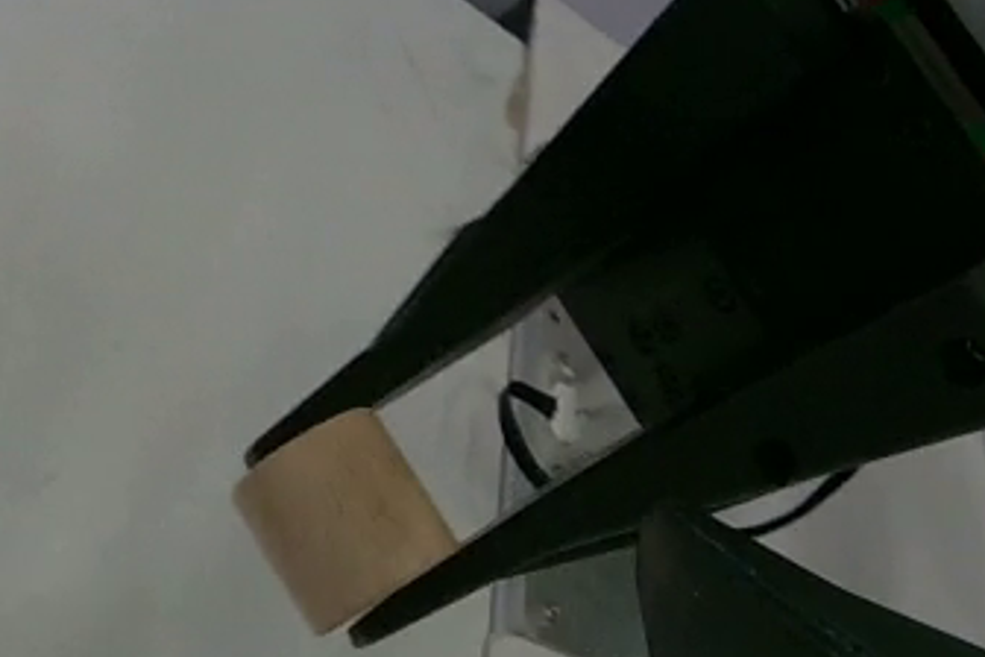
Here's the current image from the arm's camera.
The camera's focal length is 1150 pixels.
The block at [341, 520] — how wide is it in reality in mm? 31mm
